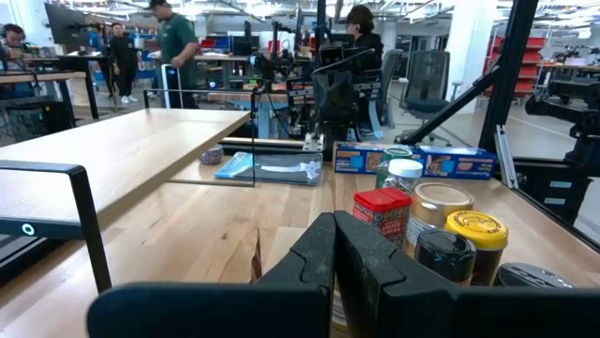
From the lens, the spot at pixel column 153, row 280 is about 35.7 cm away.
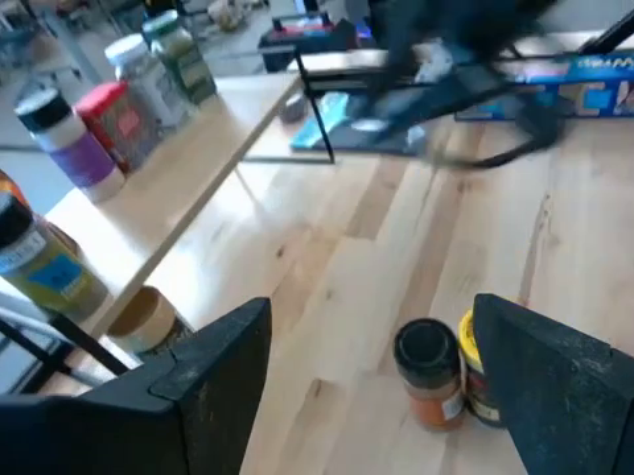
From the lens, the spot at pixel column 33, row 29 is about 369.9 cm away.
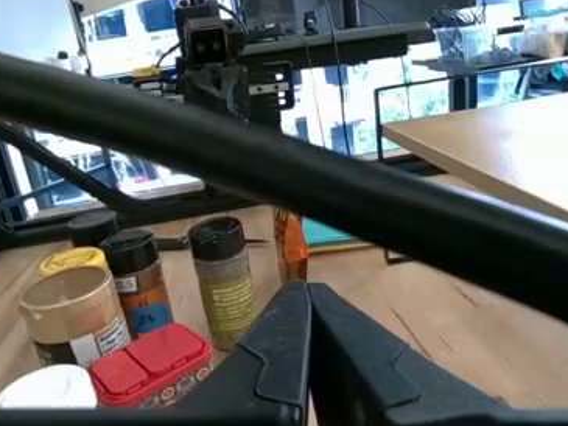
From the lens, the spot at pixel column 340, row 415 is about 7.7 cm away.
